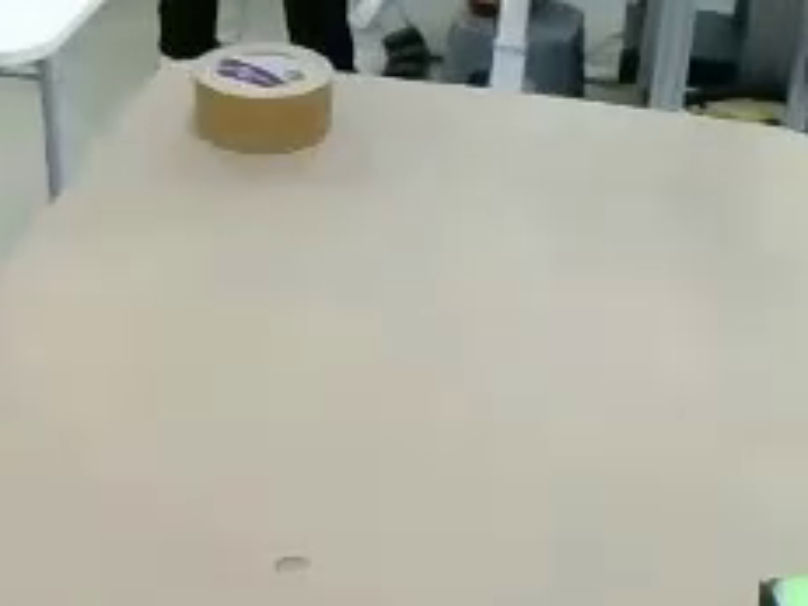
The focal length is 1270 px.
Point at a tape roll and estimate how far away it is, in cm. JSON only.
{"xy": [264, 92], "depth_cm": 95.8}
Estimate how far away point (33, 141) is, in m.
2.97
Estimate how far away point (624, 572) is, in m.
0.60
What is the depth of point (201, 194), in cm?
91.0
